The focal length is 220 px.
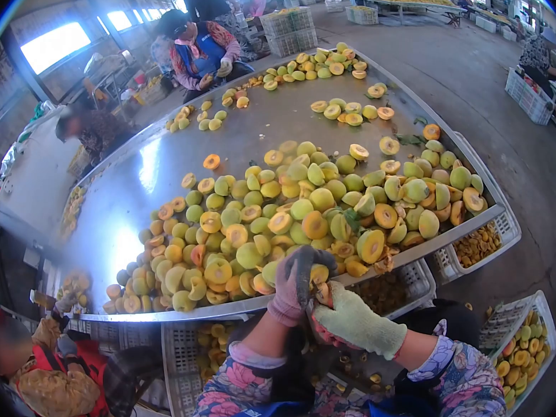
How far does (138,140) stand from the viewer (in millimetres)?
1079

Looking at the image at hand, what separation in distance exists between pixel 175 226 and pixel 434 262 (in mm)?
874

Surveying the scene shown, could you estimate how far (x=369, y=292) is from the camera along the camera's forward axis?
69.2 centimetres

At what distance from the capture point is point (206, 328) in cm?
75.2

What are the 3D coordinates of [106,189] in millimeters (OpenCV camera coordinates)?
(-1073, -118, 1046)

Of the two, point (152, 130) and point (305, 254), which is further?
point (152, 130)

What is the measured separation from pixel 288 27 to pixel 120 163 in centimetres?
213.1

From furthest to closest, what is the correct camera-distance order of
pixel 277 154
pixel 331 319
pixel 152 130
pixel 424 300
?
pixel 152 130, pixel 277 154, pixel 424 300, pixel 331 319

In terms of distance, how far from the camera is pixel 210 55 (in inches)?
42.39

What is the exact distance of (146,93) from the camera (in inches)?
98.19

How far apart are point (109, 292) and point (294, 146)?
2.645 ft

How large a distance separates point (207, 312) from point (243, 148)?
54.7cm

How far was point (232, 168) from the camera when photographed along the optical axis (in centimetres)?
70.8

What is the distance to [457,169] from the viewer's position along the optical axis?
15.63 inches

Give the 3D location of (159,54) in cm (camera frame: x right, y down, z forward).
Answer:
(-161.1, -206.1, 206.1)

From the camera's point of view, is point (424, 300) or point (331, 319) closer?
point (331, 319)

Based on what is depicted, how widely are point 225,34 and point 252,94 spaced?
57.7cm

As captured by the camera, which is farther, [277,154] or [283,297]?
[277,154]

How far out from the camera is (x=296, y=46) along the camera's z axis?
79.68 inches

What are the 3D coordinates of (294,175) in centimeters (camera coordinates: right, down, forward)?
(4.2, -8.3, 53.9)

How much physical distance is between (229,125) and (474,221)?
2.970 feet

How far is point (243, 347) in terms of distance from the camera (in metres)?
0.301

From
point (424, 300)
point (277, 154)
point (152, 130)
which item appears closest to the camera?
point (424, 300)
